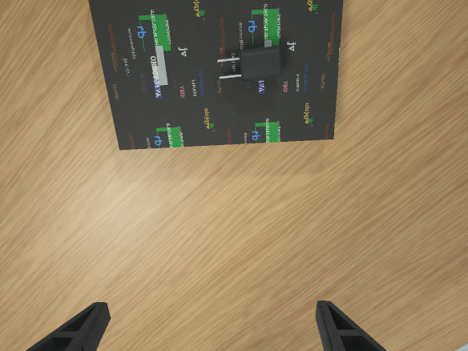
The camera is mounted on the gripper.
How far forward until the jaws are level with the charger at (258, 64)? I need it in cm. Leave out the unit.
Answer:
19.8
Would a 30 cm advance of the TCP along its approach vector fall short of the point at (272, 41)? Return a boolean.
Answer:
False
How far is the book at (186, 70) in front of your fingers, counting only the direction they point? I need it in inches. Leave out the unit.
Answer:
8.4
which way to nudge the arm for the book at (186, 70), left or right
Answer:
left
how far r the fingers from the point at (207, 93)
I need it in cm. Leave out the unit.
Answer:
21.7
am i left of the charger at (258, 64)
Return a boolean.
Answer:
True
